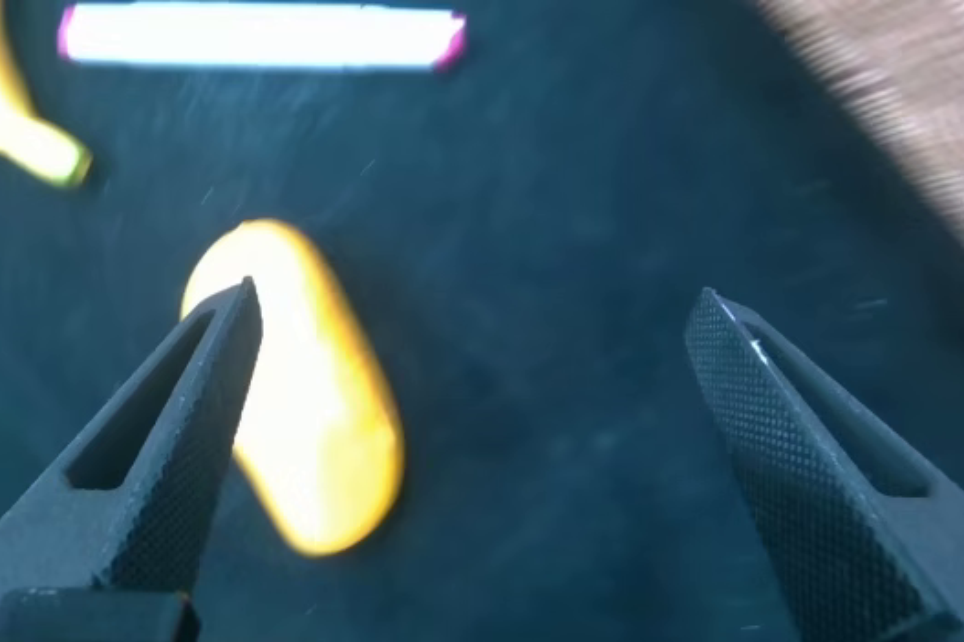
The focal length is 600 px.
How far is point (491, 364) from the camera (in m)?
0.230
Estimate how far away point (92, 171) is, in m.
0.242
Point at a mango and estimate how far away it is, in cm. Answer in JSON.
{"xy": [306, 403], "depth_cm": 20.0}
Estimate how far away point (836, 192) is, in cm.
20.4
